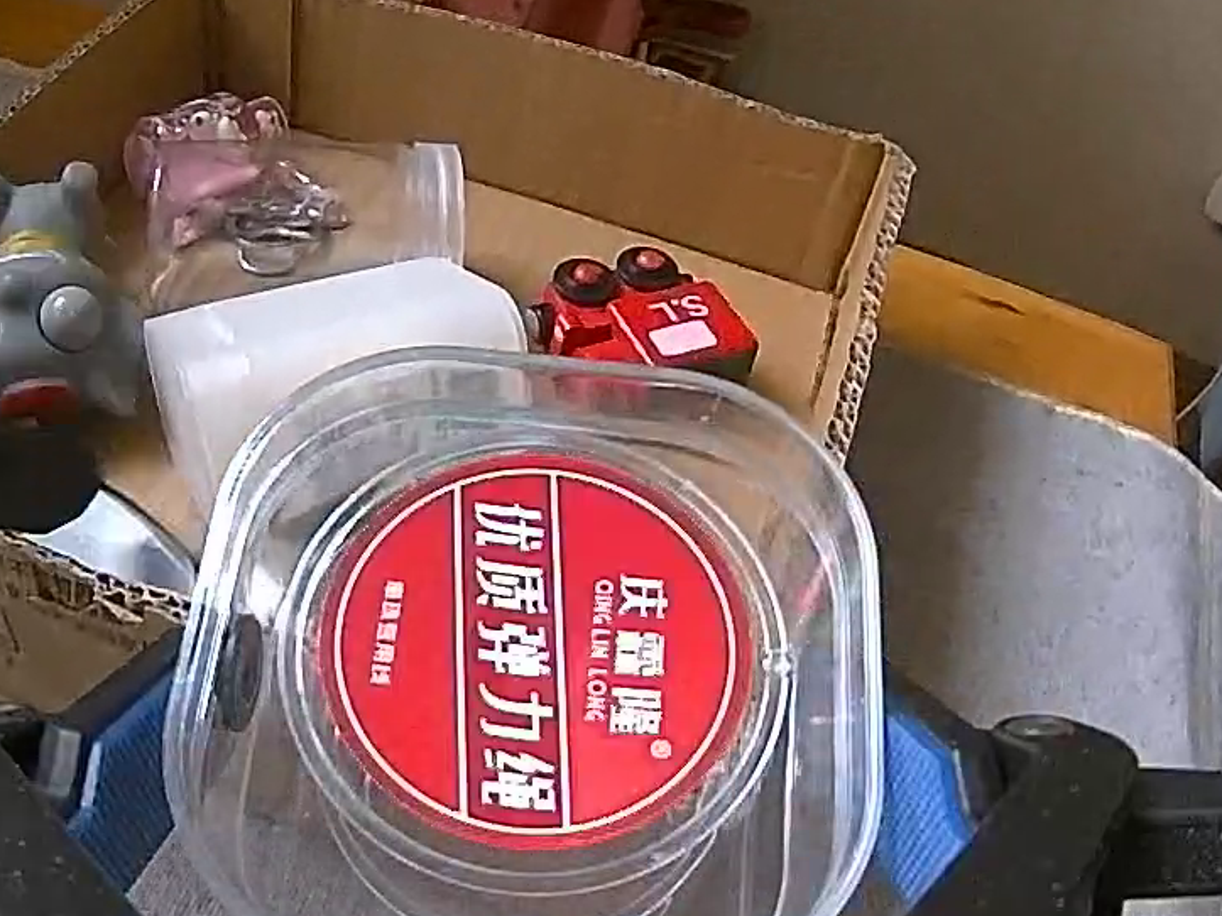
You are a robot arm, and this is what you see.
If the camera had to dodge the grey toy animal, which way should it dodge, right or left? Right.
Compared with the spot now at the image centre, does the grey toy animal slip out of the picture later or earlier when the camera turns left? Later.
